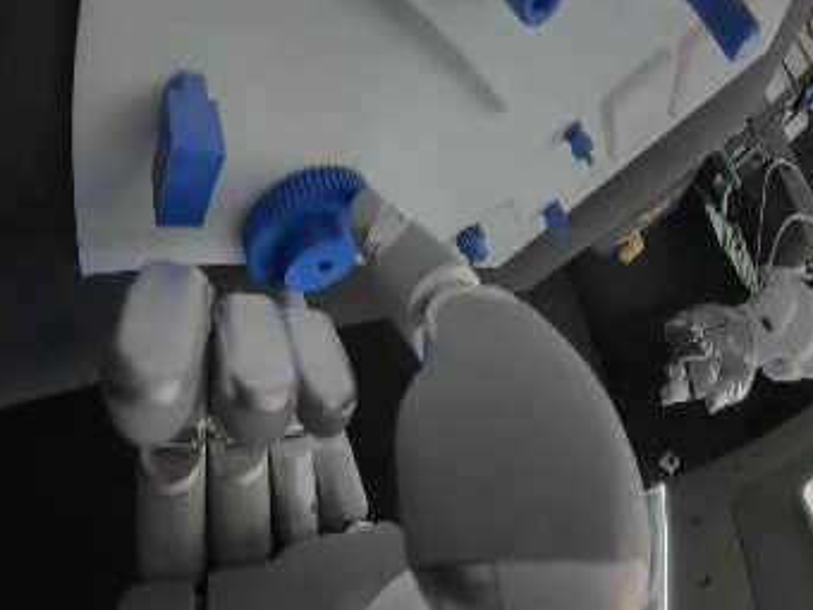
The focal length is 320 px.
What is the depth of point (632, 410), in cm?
222.4
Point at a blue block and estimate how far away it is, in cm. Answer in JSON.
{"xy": [187, 149], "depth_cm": 5.4}
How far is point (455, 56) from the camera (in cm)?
9.2
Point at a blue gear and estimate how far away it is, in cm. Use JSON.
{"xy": [302, 230], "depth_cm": 12.0}
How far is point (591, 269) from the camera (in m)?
2.347
